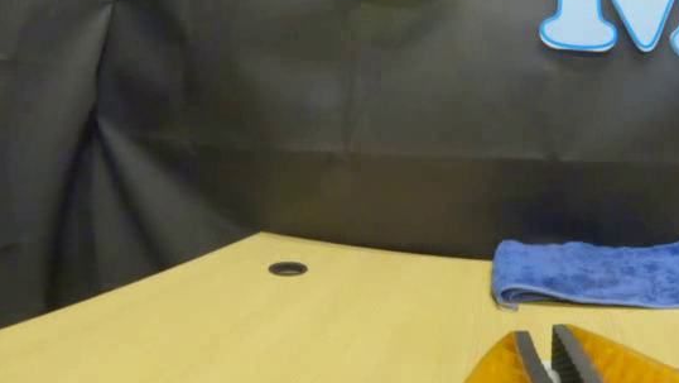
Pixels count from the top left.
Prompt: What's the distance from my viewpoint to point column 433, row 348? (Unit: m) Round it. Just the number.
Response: 0.37

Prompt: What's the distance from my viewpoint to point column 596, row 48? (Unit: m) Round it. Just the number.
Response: 0.50

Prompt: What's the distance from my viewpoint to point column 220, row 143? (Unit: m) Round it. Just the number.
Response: 0.76

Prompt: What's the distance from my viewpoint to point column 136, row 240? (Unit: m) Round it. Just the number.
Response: 0.87

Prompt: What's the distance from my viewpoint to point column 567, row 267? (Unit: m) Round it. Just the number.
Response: 0.49

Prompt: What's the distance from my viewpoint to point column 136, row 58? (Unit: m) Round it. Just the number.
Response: 0.77

